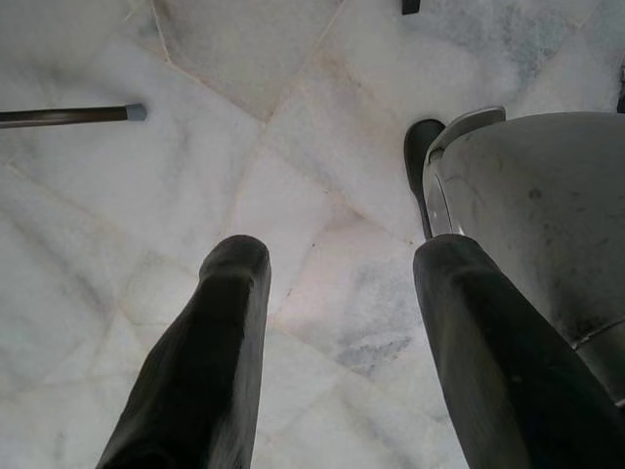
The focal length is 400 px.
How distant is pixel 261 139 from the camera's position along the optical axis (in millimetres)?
579

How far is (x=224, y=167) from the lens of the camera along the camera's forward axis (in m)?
0.597

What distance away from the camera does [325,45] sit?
533mm

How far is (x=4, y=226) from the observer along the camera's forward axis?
0.675m

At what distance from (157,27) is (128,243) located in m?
0.332

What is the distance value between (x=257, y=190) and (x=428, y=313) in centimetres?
52.8

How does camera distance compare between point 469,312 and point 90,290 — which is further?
point 90,290

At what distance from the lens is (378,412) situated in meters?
0.682

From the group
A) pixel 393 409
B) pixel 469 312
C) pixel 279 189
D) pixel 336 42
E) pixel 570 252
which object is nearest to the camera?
pixel 469 312

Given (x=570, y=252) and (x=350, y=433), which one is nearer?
(x=570, y=252)

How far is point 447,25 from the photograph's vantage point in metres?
0.510

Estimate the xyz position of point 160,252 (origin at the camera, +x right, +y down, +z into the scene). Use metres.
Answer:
(-0.254, 0.032, 0.651)

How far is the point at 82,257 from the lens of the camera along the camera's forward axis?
67.2cm

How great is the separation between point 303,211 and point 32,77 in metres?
0.450

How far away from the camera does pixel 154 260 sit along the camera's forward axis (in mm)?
656

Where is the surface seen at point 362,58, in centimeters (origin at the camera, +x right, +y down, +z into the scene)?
(6.2, -23.4, 53.2)

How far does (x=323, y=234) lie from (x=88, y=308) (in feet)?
1.461

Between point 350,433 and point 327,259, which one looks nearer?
point 327,259

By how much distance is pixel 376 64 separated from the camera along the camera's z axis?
533 mm

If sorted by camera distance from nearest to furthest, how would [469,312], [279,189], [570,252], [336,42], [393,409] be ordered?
1. [469,312]
2. [570,252]
3. [336,42]
4. [279,189]
5. [393,409]

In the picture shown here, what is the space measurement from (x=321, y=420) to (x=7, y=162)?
2.220 feet

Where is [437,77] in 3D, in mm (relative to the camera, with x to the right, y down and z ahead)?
(162, -207, 529)

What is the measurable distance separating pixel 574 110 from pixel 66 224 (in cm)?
77.9
